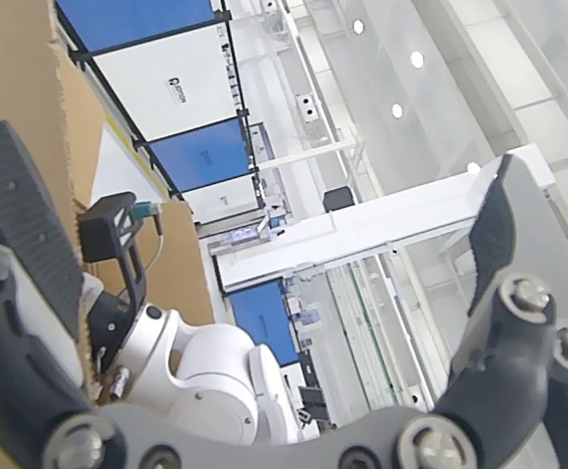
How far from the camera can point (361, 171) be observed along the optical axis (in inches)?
302.09

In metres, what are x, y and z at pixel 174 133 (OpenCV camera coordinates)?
(-0.985, -0.894, 4.200)

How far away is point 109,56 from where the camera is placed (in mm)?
3091

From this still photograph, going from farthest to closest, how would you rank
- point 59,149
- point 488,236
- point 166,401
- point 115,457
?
1. point 166,401
2. point 59,149
3. point 488,236
4. point 115,457

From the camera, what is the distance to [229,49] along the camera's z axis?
3.314 m

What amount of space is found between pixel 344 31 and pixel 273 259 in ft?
12.943

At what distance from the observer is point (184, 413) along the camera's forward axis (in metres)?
0.398

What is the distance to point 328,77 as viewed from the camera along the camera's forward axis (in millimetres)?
7425

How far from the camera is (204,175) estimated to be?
5060 millimetres

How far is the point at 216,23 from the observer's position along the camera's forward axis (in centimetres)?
305.4

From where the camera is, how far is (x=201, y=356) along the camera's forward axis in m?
0.427

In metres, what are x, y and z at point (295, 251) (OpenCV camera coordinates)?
(0.160, 0.211, 6.355)

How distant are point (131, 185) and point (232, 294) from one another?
359.6 centimetres

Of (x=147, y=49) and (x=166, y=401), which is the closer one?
(x=166, y=401)

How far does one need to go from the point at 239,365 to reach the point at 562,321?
0.373 metres

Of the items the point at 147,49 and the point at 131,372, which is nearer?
the point at 131,372

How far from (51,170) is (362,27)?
7954mm

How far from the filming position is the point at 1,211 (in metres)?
0.081

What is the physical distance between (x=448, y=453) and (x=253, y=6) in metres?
7.619

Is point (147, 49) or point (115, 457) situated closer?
point (115, 457)

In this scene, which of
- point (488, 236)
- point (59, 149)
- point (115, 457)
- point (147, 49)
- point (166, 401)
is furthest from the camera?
point (147, 49)

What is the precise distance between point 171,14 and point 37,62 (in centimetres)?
304.6

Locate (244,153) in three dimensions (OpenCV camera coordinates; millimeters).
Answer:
(-397, -812, 4812)
